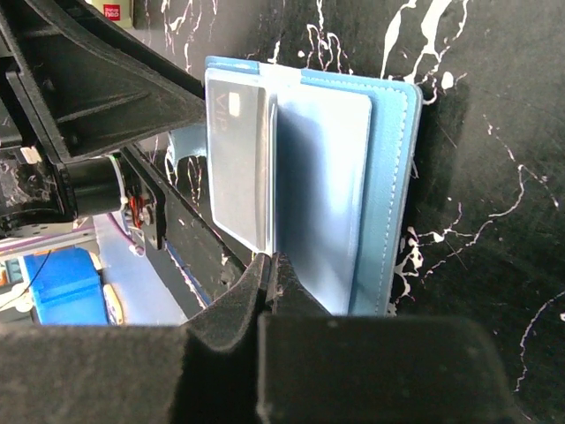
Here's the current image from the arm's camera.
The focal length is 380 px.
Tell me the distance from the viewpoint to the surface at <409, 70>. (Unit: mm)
127
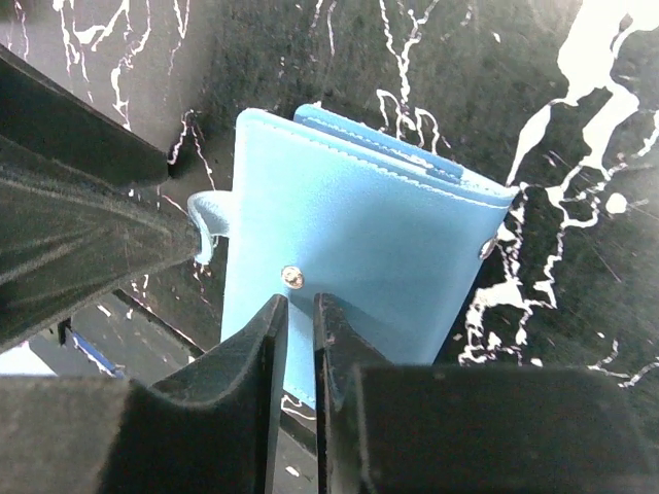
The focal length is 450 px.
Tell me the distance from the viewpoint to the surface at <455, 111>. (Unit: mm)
124
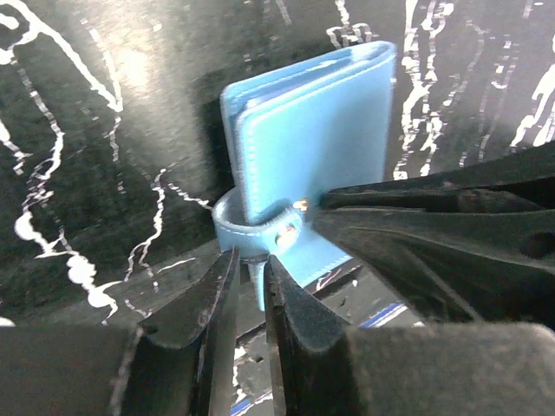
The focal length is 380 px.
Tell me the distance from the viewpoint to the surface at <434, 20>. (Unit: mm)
172
